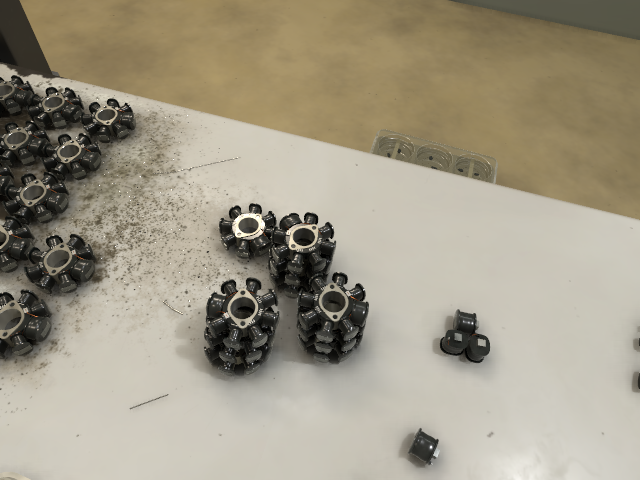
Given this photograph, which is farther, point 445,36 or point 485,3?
point 485,3

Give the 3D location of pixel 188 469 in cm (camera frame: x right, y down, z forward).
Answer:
(-14.7, 25.7, 54.3)

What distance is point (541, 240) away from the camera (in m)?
0.763

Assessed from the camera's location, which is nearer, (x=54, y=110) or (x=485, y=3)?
(x=54, y=110)

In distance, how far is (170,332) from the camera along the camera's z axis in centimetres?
63.5

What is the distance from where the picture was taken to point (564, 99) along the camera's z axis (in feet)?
7.252

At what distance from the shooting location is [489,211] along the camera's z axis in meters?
0.791

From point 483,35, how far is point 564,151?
0.840 m

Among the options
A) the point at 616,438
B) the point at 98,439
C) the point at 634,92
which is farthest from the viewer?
the point at 634,92

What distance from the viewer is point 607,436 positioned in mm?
593

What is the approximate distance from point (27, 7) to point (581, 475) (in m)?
2.861

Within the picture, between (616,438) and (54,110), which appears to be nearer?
(616,438)

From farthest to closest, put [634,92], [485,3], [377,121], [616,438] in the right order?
1. [485,3]
2. [634,92]
3. [377,121]
4. [616,438]

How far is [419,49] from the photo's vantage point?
2.366 m

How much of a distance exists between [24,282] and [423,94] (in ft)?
6.146

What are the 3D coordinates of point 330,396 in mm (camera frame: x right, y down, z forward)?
(13, 193, 600)

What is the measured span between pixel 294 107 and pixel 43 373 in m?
1.652

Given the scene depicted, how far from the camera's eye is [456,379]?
0.623 m

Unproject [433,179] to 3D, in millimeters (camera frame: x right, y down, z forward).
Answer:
(193, -103, 824)

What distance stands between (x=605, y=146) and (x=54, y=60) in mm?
2407

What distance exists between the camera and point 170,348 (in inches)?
24.50

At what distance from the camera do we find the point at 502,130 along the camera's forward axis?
6.758ft

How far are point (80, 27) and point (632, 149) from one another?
2537 millimetres
